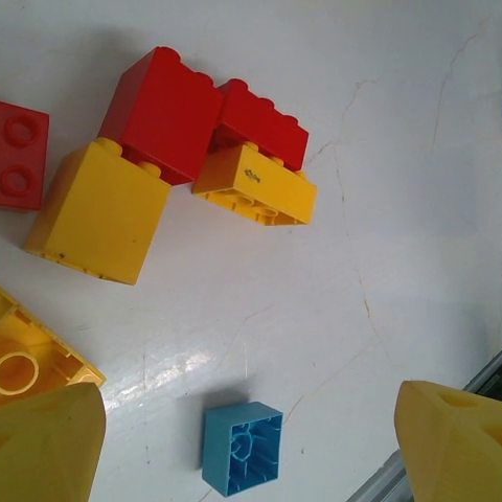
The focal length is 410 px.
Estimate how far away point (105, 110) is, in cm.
16.4
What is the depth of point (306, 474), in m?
0.243
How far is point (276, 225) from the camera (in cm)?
21.1
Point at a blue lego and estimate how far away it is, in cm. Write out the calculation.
Location: (242, 447)
Opposite edges: (202, 447), (279, 451)
Size in the image = √((279 - 202)² + (451 - 447)²) = 77 px
Real size ≈ 3.7 cm
Depth = focal length × real size / size in the image = 410 × 3.7 / 77 = 19.7 cm
